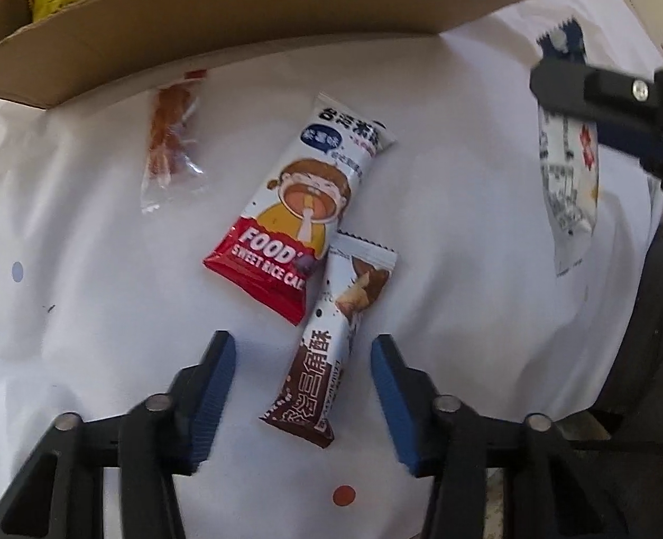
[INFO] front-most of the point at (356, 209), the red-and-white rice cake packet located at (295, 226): red-and-white rice cake packet located at (295, 226)
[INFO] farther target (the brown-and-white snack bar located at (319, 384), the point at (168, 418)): brown-and-white snack bar located at (319, 384)
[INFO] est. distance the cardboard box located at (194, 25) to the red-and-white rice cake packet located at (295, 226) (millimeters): 105
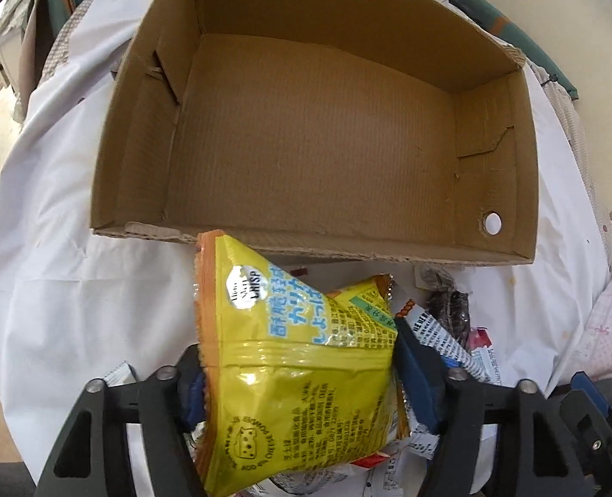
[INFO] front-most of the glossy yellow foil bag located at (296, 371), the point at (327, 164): glossy yellow foil bag located at (296, 371)
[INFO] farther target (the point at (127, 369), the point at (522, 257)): point at (522, 257)
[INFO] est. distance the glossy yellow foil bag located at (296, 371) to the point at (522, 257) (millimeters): 203
